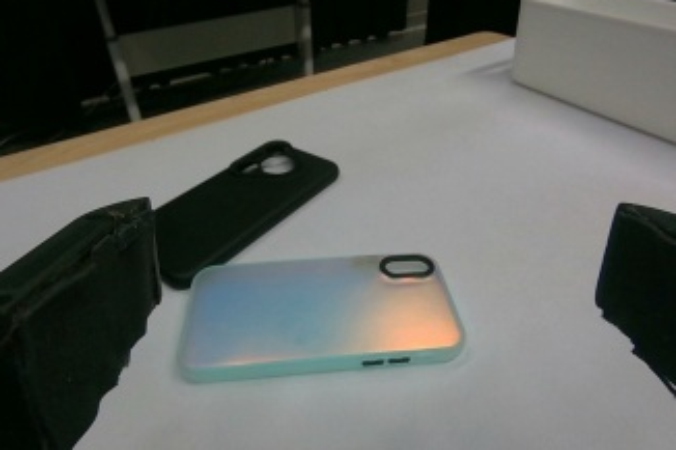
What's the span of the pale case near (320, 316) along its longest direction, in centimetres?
14.7 cm
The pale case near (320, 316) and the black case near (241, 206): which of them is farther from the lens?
the black case
